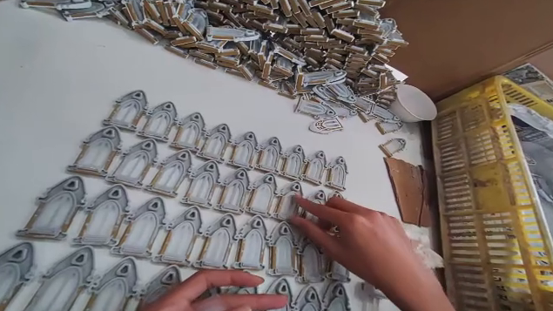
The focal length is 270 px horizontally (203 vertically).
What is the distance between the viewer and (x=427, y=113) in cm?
57.2

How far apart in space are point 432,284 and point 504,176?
267 mm

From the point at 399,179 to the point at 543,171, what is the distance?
1.640 ft

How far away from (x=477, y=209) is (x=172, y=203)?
0.444 meters

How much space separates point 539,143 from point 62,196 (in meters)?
0.973

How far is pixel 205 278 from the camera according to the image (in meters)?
0.238

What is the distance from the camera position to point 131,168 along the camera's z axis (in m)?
0.297

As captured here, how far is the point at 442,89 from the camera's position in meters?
0.600

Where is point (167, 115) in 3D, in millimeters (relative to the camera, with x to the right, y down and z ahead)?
(-139, -68, 349)

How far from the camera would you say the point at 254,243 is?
0.320m

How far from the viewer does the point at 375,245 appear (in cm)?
27.5

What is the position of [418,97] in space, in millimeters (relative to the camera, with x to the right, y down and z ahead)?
(304, -164, 588)

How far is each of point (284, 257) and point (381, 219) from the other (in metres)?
0.128

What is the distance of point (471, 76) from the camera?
53.8cm

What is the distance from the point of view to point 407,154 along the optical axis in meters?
0.552

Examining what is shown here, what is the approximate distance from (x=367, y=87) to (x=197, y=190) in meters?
0.399

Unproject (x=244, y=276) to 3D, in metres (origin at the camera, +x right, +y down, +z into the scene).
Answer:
(-0.028, 0.143, 0.245)

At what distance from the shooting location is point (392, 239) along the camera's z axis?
284mm

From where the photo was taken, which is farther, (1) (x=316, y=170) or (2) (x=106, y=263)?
(1) (x=316, y=170)
